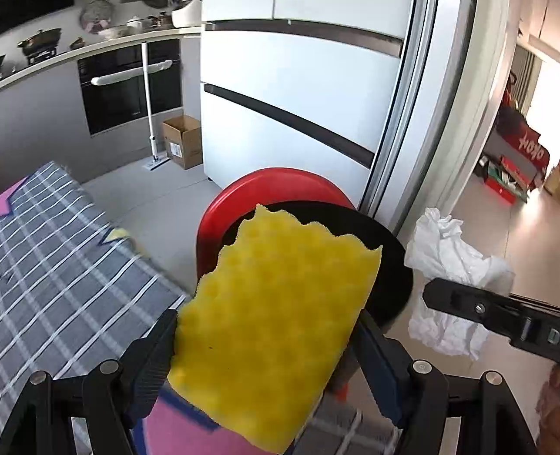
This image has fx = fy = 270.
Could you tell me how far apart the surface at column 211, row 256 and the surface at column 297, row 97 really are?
20.0 inches
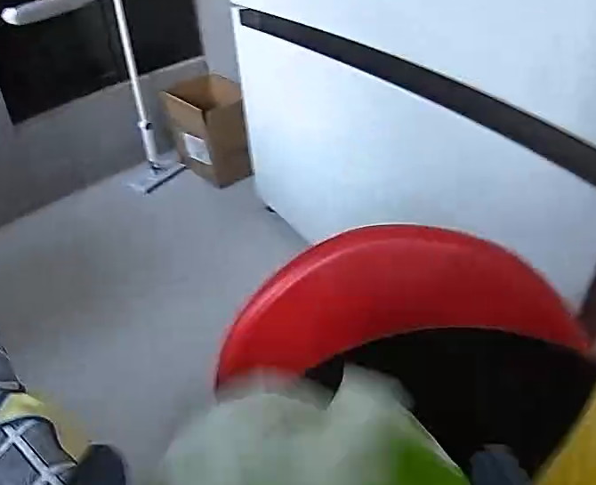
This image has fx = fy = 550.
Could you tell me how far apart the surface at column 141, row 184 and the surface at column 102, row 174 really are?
5.5 inches
